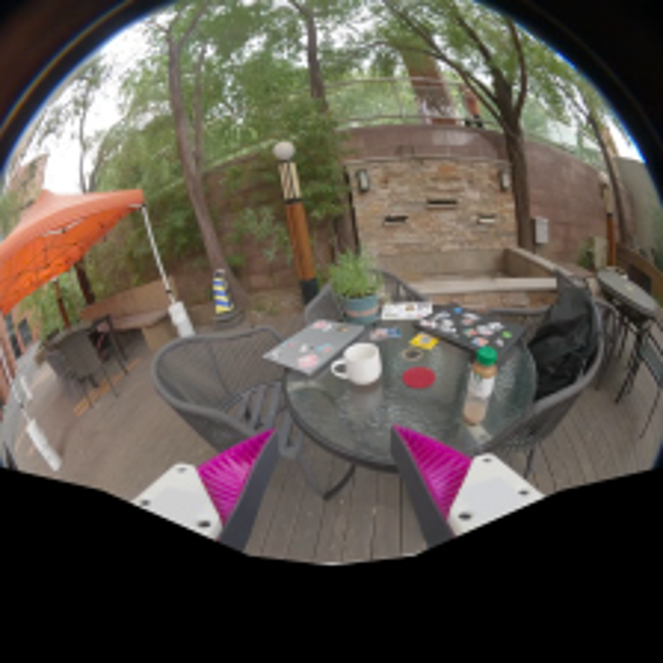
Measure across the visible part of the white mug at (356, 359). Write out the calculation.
True span ≈ 10.8 cm
Endpoints: (356, 344), (356, 383)
Span in pixels = 383 − 344 = 39 px
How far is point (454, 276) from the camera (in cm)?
357.9
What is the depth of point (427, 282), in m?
2.191
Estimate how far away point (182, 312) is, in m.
2.951
